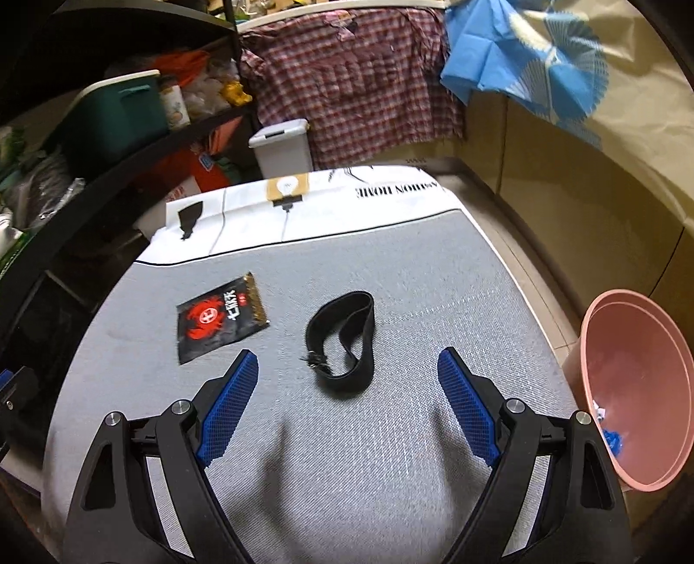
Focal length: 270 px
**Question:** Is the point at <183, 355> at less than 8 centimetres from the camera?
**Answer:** No.

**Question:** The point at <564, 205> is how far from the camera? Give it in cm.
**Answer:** 42.7

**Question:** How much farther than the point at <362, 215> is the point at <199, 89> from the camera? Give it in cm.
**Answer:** 29.6

